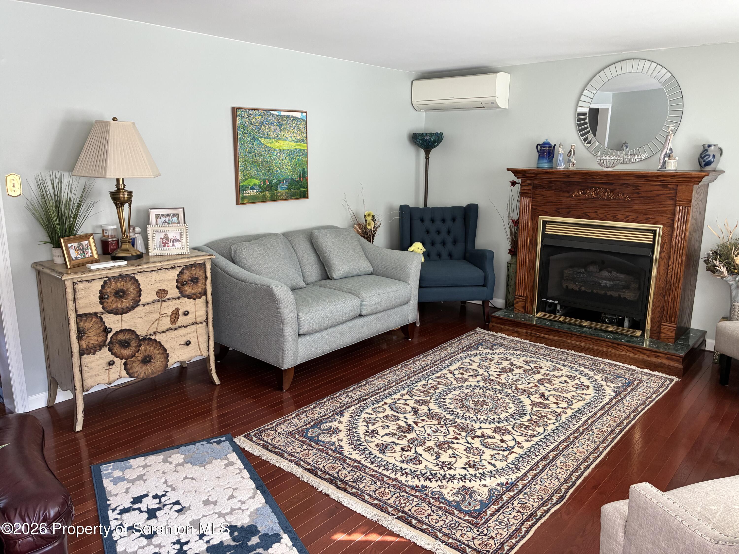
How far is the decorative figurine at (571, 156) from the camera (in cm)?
465.6
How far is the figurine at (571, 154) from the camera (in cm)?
465.6
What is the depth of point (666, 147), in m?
3.967
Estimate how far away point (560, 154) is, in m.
4.488
